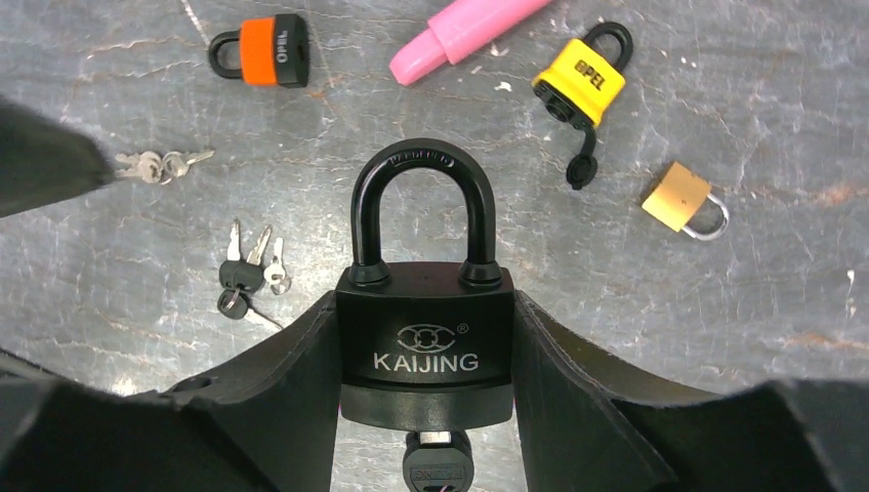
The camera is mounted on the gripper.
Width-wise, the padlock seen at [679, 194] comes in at 0.04 m.
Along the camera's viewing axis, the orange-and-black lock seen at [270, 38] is 0.29 m out.
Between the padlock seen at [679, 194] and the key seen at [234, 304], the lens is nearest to the padlock.
